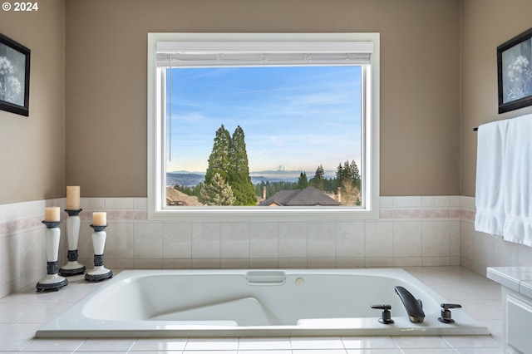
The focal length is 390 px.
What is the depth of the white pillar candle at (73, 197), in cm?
255.1
